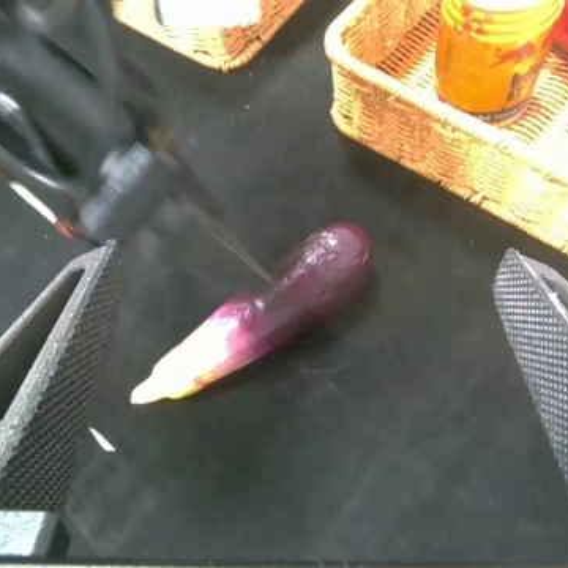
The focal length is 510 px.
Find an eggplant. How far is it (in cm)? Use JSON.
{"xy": [251, 324], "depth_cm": 29.4}
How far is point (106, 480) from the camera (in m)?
0.300
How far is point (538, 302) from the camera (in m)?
0.114
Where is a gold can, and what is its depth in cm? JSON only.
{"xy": [493, 46], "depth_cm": 28.5}
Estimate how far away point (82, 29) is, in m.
0.195
